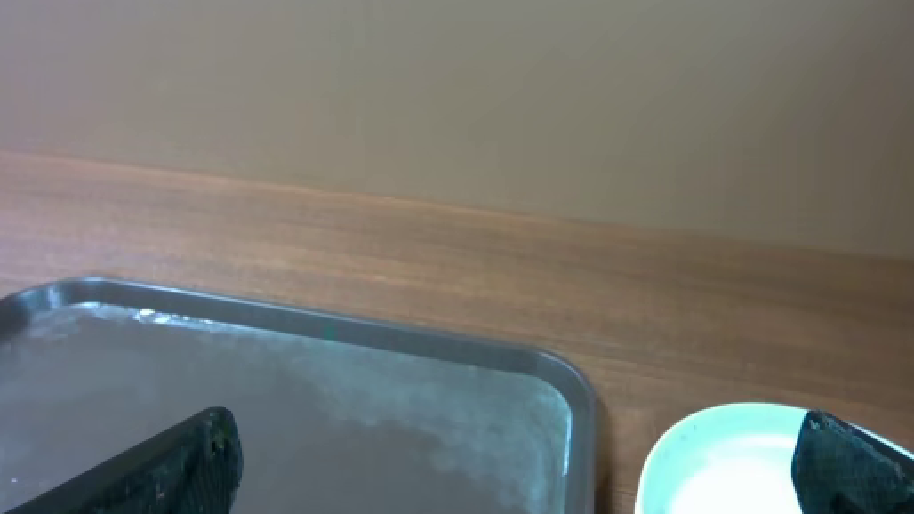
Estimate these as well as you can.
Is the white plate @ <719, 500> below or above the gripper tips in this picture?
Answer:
below
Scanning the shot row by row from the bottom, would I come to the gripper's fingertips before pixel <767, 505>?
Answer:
no
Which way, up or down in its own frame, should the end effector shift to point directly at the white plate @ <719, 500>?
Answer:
down
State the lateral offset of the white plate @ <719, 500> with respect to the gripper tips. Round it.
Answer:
right 11 cm
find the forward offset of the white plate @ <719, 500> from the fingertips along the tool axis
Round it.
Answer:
15 cm
